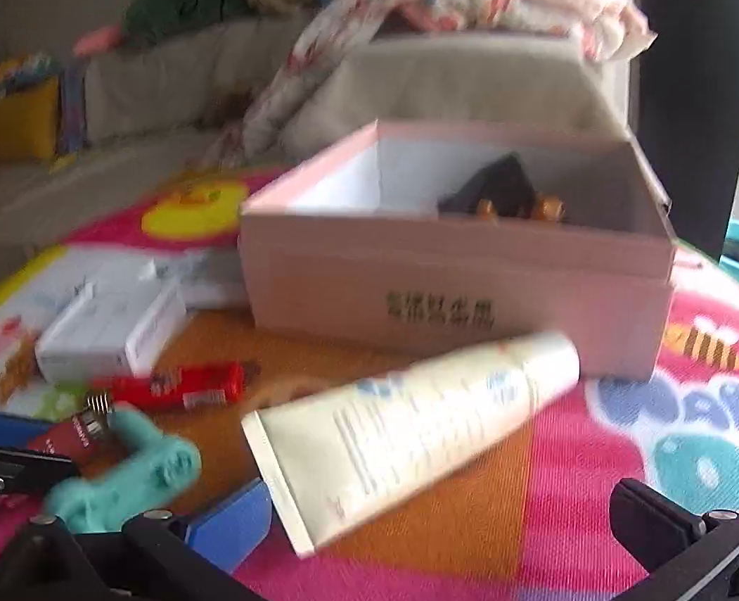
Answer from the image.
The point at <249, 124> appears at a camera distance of 61.7 centimetres.
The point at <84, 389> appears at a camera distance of 24.6 centimetres.
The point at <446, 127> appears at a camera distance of 37.6 centimetres.
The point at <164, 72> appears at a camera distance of 123.6 centimetres.
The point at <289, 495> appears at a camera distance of 14.5 centimetres.
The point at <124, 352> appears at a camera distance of 23.8 centimetres.
